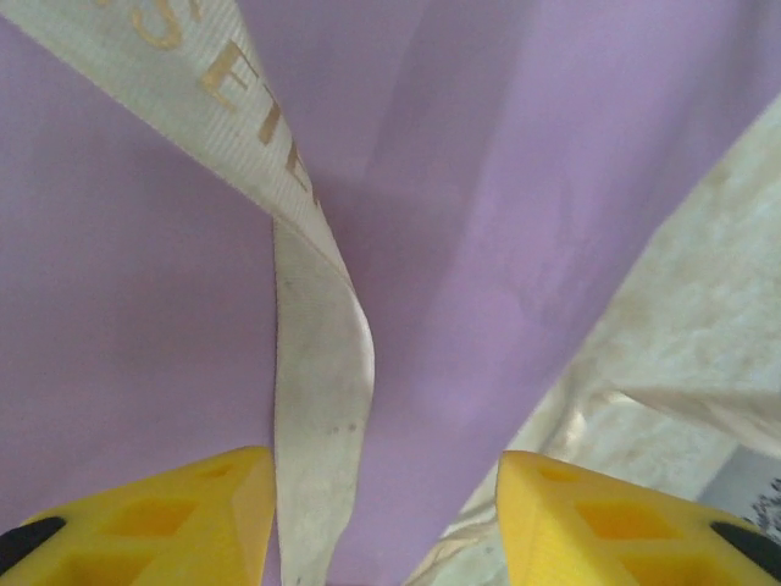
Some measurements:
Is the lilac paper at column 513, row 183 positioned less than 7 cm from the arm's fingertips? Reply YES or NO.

NO.

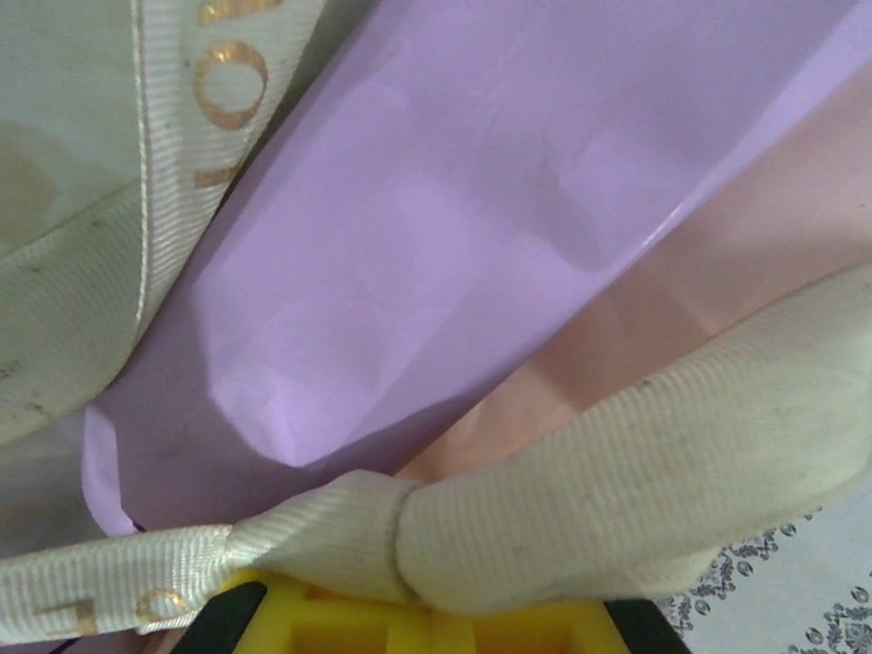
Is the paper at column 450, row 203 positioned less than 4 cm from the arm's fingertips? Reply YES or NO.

NO.

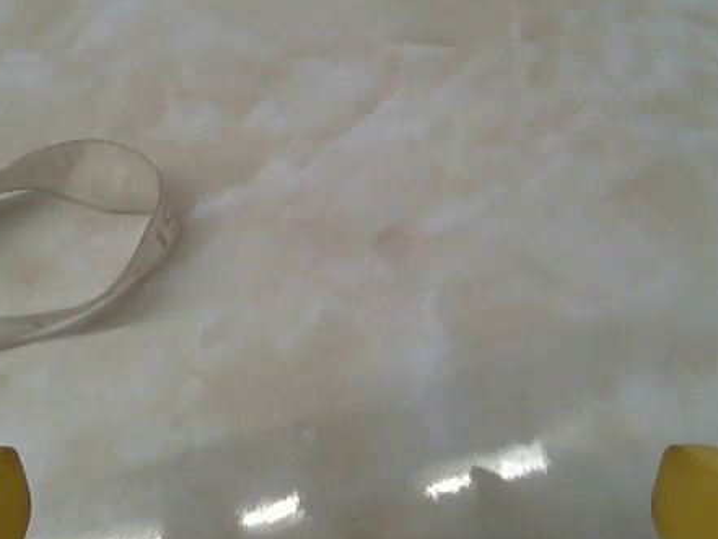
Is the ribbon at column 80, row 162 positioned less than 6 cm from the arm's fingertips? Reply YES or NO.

NO.

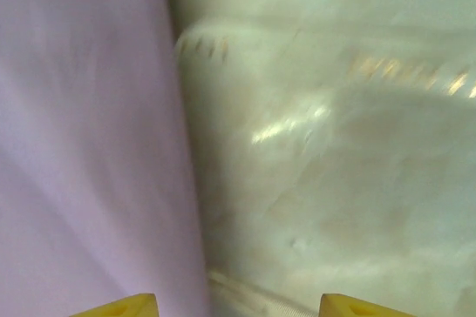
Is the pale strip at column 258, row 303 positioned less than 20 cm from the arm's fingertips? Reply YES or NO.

YES.

